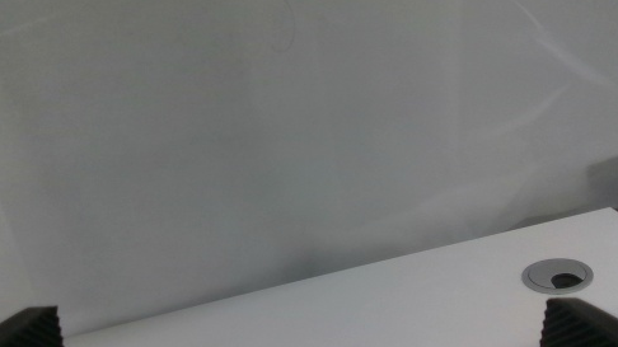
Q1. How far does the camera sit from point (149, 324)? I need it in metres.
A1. About 0.59 metres

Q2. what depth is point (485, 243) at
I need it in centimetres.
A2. About 60 centimetres

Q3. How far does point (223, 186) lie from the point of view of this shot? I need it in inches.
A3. About 23 inches

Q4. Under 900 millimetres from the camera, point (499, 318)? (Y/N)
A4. Y

